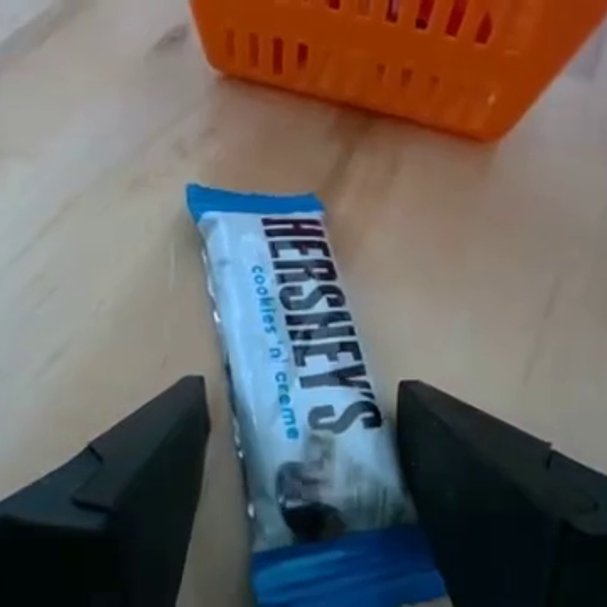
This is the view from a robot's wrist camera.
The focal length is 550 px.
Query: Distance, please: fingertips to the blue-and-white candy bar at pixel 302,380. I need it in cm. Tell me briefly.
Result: approx 1.4 cm
